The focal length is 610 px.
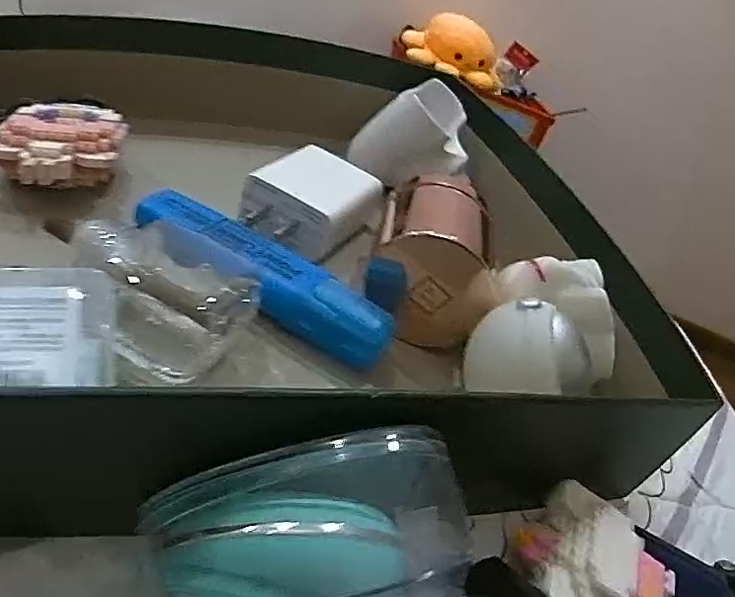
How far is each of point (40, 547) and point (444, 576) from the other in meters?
0.093

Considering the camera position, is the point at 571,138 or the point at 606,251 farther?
the point at 571,138

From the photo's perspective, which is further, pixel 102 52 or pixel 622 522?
pixel 102 52

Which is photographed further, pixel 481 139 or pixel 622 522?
pixel 481 139

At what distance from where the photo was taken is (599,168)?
1590 millimetres

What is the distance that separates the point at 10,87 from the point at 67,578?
0.236m

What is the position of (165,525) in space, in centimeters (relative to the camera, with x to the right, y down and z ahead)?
(-4.0, 4.6, 11.2)

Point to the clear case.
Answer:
(299,535)

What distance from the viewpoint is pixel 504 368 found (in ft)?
0.600

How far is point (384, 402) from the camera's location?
0.385ft

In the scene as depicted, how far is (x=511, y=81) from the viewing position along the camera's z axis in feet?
4.325

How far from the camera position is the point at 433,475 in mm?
122

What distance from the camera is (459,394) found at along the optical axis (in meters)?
0.125

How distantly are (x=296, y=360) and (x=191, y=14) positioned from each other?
122.0 centimetres

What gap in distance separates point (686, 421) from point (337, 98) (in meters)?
0.232

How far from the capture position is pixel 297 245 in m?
0.231

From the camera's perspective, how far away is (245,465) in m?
0.111

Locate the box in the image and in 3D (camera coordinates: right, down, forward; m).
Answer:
(42, 447), at (-0.058, 0.026, 0.096)

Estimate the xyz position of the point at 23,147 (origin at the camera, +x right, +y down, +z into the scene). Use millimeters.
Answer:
(-123, -62, 198)
